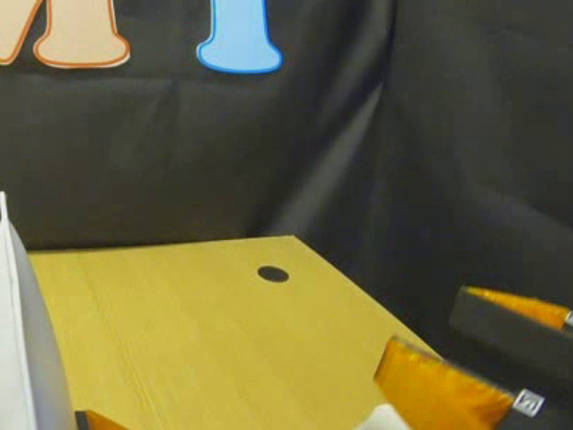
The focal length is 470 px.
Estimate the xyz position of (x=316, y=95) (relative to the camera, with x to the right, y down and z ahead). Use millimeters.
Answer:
(74, -250, 863)

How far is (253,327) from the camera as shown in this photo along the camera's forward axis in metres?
0.612

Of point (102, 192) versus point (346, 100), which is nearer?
point (102, 192)

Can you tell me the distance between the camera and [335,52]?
853 millimetres

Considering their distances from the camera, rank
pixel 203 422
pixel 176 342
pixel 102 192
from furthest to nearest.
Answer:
pixel 102 192
pixel 176 342
pixel 203 422

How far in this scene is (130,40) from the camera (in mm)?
621

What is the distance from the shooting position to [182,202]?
2.582 ft

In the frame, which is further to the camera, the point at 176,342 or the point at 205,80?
the point at 205,80

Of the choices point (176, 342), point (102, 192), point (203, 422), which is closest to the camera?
point (203, 422)

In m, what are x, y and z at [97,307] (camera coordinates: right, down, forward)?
(-0.242, 0.141, 0.553)

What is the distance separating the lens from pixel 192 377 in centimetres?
47.9

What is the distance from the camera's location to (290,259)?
2.736ft

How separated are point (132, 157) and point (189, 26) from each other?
0.868 ft

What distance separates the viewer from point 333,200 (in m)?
0.922

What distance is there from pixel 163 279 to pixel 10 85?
0.398 metres

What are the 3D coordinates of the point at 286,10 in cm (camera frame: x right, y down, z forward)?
(4.0, -40.2, 76.4)

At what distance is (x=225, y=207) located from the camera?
839 millimetres

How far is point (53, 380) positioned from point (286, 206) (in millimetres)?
835

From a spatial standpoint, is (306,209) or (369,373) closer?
(369,373)

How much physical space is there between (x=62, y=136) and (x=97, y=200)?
0.140 m

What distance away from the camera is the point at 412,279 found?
3.227 ft

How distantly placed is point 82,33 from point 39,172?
0.253 metres

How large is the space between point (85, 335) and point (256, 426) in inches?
9.53
